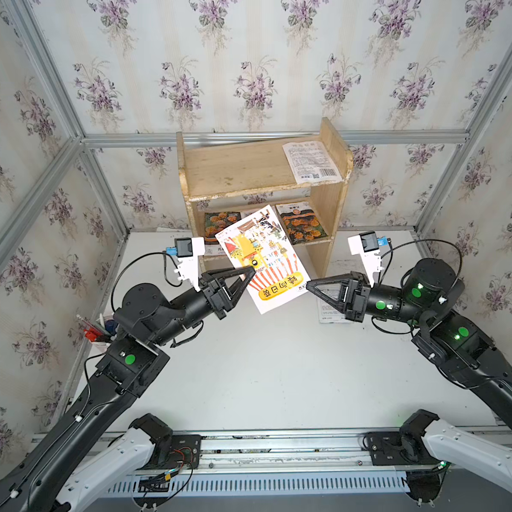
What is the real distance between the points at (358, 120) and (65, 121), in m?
0.858
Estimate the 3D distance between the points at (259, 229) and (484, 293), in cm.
81.7
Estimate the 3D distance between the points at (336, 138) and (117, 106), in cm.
63.1
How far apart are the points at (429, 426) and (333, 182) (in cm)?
56.8
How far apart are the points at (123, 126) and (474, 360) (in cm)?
103.6
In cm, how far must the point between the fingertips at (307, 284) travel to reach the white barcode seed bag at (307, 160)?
36.6
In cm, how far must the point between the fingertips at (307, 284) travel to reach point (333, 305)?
5.8
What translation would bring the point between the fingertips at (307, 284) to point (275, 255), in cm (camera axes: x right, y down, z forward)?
-5.8, -5.3, -0.4
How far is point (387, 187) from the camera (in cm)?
114.9
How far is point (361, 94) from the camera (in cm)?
89.8
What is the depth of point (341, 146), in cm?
74.8
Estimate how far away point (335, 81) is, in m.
0.876
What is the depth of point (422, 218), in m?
1.226
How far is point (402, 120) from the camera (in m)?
0.957
